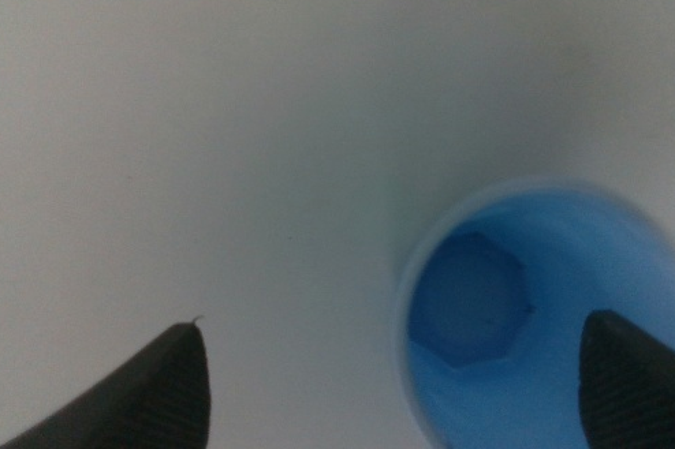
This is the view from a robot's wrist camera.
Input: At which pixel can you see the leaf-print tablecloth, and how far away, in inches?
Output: I don't see any leaf-print tablecloth in this image.
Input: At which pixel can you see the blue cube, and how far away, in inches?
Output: I can't see the blue cube here.
